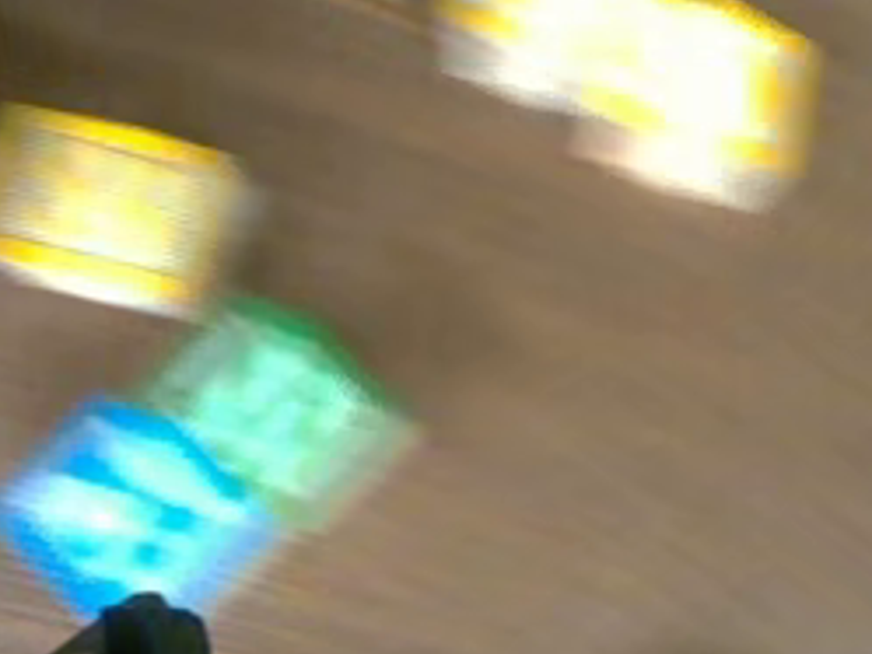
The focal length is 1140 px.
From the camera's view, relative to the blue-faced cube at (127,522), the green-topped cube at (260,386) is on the right.
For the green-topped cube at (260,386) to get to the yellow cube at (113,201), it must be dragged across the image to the left.
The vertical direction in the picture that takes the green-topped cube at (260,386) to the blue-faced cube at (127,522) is down.
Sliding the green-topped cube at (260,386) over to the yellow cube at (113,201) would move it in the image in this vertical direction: up.
